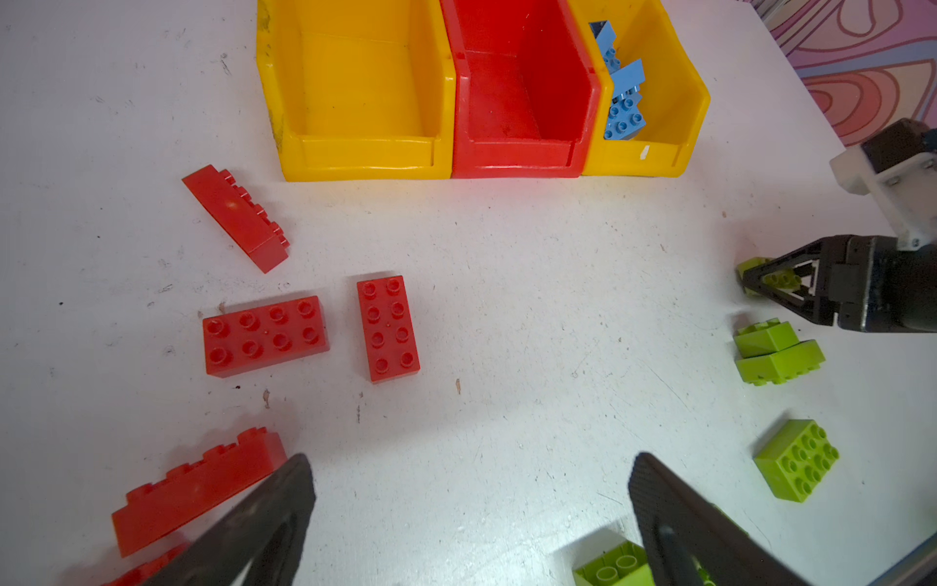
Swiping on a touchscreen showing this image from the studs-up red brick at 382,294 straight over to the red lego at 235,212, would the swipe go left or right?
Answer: Left
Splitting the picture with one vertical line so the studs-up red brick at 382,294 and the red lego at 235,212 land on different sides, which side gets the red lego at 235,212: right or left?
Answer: Left
